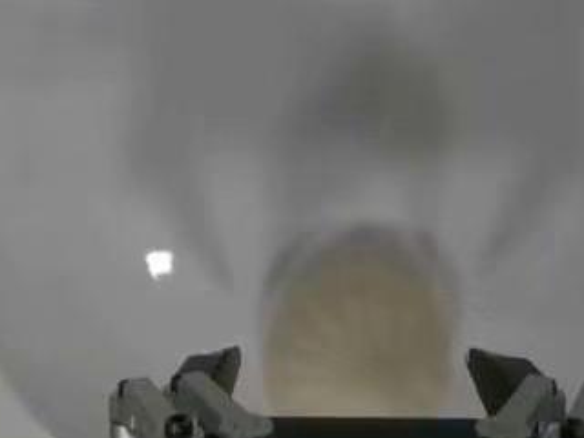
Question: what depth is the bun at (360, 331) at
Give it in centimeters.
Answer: 27.0 cm

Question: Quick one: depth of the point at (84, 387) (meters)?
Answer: 0.261 m

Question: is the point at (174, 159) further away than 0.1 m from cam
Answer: yes

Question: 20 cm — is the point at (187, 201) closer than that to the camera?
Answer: no

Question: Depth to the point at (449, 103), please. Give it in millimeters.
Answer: 259 mm

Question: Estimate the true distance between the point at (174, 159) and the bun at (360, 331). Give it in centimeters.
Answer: 11.2 cm

